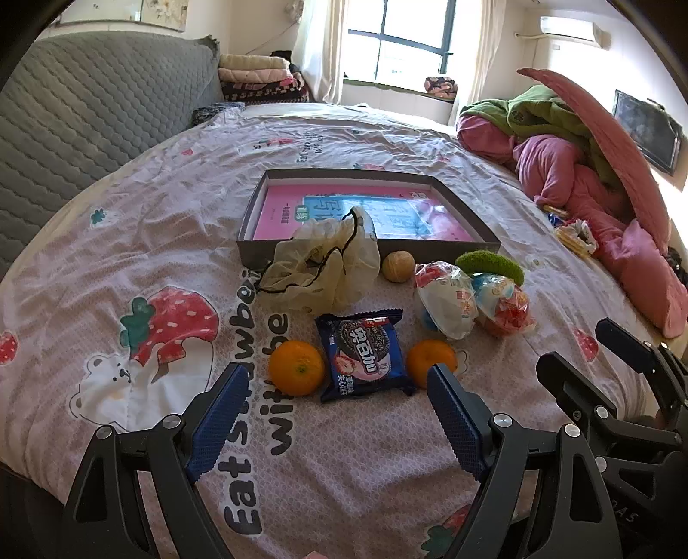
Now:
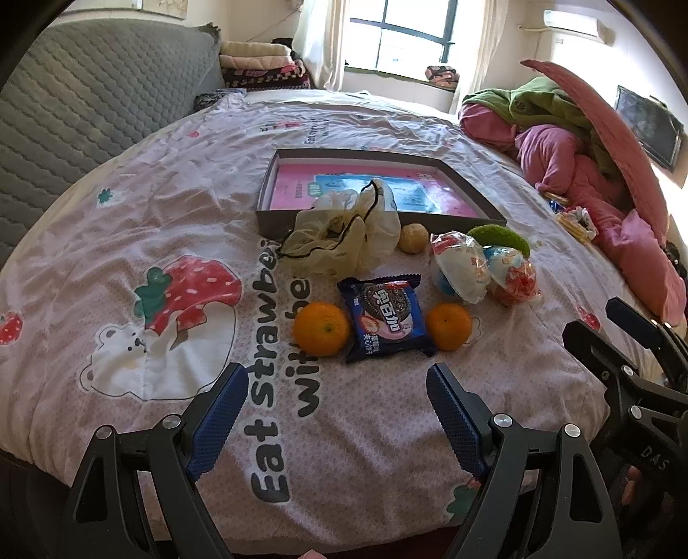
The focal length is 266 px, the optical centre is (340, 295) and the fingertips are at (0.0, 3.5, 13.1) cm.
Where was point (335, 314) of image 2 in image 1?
[309, 354]
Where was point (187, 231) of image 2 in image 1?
[171, 260]
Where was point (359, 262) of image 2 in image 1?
[336, 298]
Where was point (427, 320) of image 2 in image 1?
[408, 359]
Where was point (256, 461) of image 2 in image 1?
[230, 496]
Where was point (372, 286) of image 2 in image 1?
[349, 324]
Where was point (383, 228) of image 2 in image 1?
[363, 260]
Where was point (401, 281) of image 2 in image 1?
[380, 317]
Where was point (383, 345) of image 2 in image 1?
[359, 386]
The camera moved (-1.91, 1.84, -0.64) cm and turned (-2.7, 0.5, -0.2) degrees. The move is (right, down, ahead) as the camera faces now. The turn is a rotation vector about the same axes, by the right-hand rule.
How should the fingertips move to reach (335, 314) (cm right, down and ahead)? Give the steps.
Match in image 1: (309, 354)
Lens distortion: small
Corrected for the turn = (309, 354) rotated by (2.7, -0.5, 0.2) degrees = (307, 341)
Parallax in x = 307 - 335 = -28 px
Pixels from centre = 307 - 340 = -33 px
Depth = (focal length * move right - pixels from centre * move ahead) / parallax = (266 * (-1.91) - (-33) * (-0.64)) / (-28) = (-508.06 - 21.12) / (-28) = -529.18 / (-28) = 18.9 cm
Right of the camera = (x - centre x) * depth / focal length = (335 - 340) * 18.9 / 266 = -0.4 cm
Down from the camera = (y - centre y) * depth / focal length = (314 - 295) * 18.9 / 266 = 1.3 cm
From the fingertips = (right, down, depth) - fingertips = (-0.4, 1.3, 18.9) - (0.0, 3.5, 13.1) = (-0.4, -2.2, 5.8) cm
Between the fingers? no
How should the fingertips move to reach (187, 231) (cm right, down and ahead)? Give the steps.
Match in image 1: (171, 260)
Lens distortion: too large to triangulate
Depth: about 25.0 cm
Right of the camera: about -16.7 cm
Down from the camera: about -6.9 cm
From the fingertips = (right, down, depth) - fingertips = (-16.7, -6.9, 25.0) - (0.0, 3.5, 13.1) = (-16.7, -10.4, 11.9) cm
Between the fingers? no
